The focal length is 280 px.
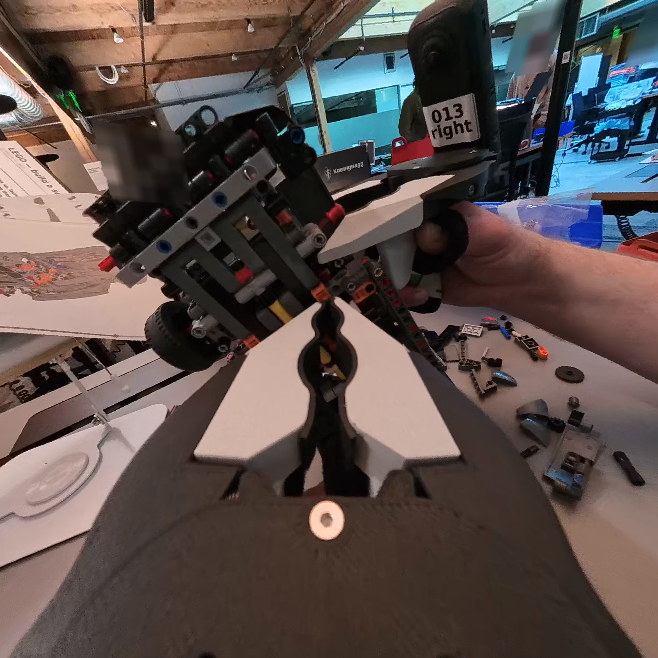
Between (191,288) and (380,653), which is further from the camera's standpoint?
(191,288)

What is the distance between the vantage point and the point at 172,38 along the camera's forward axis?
15.271 feet

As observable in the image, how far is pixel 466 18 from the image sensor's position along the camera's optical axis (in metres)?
0.155

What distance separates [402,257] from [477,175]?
5.9 cm

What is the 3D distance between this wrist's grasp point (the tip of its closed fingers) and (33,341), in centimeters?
30.1

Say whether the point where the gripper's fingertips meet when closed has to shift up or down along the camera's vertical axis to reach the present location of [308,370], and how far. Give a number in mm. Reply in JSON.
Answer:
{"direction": "down", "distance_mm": 31}

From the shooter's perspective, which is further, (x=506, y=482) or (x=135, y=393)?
(x=135, y=393)

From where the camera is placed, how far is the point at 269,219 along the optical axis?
0.406ft

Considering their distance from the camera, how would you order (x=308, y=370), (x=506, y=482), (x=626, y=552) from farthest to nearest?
(x=626, y=552)
(x=308, y=370)
(x=506, y=482)

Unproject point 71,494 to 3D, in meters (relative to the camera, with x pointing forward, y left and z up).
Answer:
(0.310, 0.289, -0.186)

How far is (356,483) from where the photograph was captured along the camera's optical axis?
7.24 inches

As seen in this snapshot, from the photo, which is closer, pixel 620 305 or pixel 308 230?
pixel 308 230

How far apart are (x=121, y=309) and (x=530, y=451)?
435 mm

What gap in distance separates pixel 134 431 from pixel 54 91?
639.8 centimetres

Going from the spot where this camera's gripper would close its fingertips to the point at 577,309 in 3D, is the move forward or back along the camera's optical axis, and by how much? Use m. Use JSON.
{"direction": "forward", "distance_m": 0.061}

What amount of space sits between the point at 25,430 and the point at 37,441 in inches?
2.33

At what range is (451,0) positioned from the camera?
6.12 inches

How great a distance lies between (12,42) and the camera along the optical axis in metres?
3.018

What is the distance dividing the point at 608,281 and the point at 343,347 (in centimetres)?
22.5

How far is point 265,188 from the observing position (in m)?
0.124

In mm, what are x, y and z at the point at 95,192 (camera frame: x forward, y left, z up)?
(4754, 4028, 2358)

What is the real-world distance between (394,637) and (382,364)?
0.201ft

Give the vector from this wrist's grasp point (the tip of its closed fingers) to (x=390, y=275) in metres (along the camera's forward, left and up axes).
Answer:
(0.021, -0.038, 0.018)

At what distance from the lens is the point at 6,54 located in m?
2.322

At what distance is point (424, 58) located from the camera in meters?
0.181

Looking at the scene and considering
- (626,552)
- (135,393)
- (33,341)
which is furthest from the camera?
(135,393)

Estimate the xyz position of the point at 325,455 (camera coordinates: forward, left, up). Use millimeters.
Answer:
(166, 2, -76)
